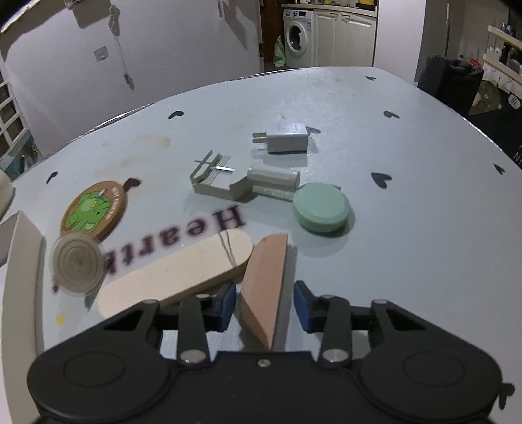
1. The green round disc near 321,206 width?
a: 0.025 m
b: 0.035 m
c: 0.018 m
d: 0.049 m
d: 0.049 m
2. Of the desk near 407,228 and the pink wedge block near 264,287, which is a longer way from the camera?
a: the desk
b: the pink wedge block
a: the desk
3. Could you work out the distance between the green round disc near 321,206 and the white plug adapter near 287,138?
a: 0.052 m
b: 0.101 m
b: 0.101 m
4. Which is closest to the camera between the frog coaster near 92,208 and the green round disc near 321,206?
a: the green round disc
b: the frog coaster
a: the green round disc
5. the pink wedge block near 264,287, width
0.026 m
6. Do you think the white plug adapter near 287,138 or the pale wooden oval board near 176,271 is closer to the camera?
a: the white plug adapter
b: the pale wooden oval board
b: the pale wooden oval board
